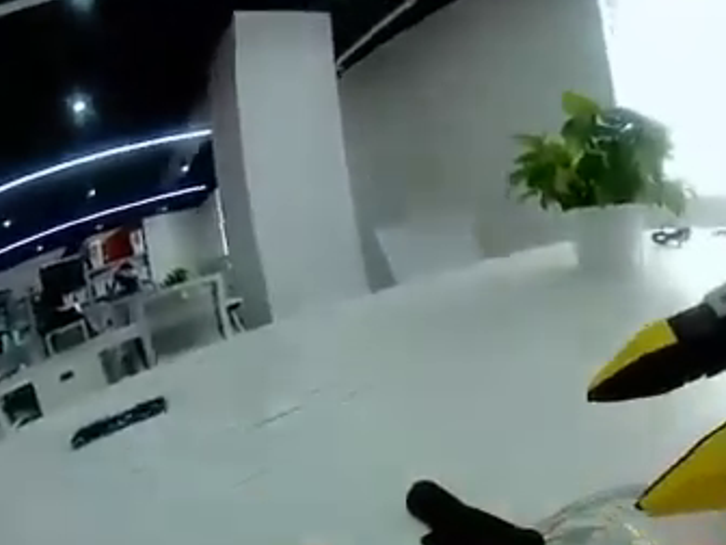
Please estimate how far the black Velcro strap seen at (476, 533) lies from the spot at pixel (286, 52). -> 2982mm
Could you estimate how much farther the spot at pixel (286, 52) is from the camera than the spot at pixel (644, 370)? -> 2510mm
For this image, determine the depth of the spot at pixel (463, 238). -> 1553mm
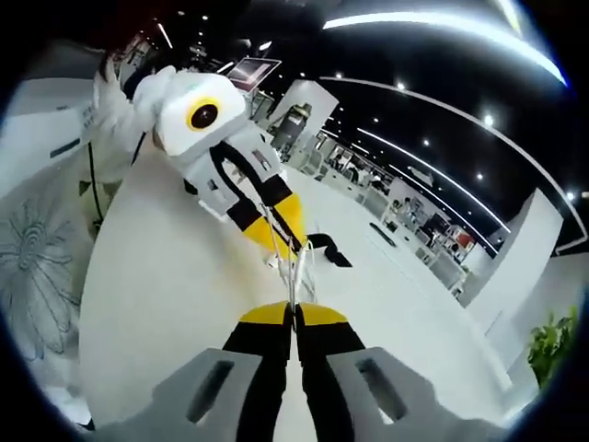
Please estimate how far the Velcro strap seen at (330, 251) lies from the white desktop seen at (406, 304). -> 200mm
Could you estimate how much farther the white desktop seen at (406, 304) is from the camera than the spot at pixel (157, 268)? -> 196mm
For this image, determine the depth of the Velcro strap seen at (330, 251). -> 287mm
